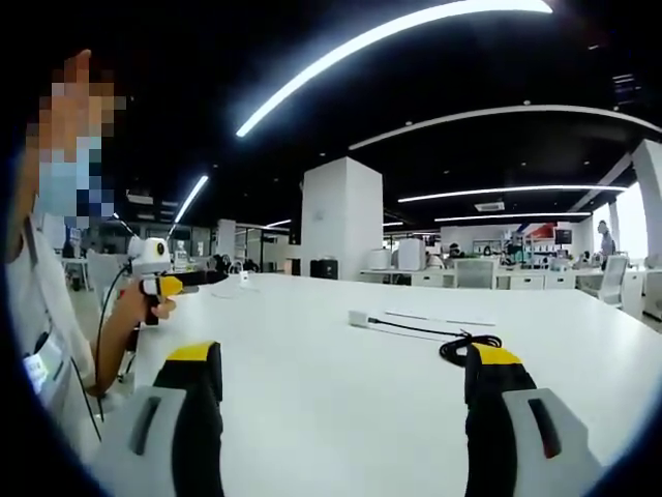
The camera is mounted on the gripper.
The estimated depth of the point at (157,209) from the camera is 4.73 meters.
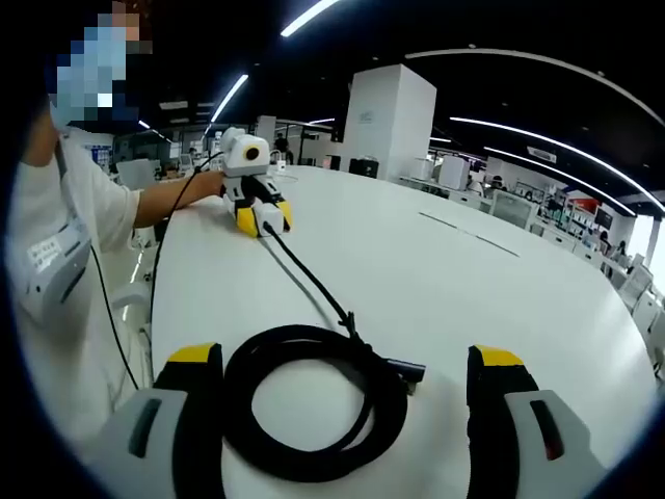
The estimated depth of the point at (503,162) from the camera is 4.93 meters.
